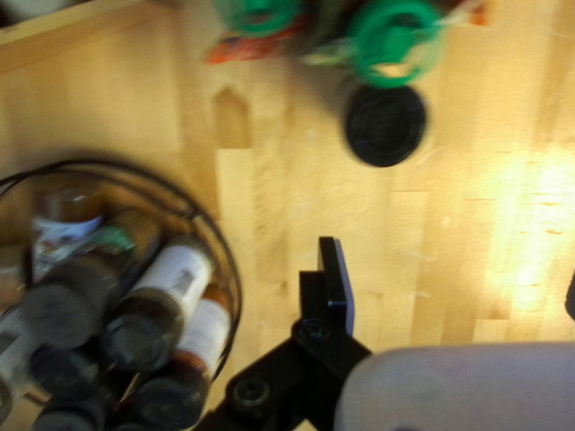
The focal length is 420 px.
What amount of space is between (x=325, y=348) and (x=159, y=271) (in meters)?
0.20

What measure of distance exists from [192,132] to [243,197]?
6.5cm

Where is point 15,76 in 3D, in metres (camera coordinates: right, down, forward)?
(-0.208, -0.106, 0.321)

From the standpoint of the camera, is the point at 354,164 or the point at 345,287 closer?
the point at 345,287

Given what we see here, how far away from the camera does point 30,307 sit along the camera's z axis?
0.23m

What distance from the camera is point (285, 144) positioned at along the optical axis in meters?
0.33

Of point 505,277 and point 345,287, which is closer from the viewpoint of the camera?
point 345,287

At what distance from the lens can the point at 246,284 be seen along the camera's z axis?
37.6 cm

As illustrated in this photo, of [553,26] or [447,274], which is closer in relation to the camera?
[553,26]

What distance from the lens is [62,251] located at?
0.968 ft

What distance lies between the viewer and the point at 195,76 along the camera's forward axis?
1.029ft

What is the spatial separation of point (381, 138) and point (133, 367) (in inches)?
7.63

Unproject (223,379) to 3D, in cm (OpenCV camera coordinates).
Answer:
(-6.5, 16.6, 42.0)

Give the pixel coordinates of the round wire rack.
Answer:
(215, 234)

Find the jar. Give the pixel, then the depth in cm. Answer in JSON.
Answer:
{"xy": [384, 126], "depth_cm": 21.5}

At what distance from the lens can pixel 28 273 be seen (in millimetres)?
314

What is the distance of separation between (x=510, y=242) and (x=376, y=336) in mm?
141

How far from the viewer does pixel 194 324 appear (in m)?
0.30

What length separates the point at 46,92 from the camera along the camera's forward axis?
0.33 meters

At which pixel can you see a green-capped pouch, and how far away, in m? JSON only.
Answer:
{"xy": [395, 40], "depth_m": 0.153}
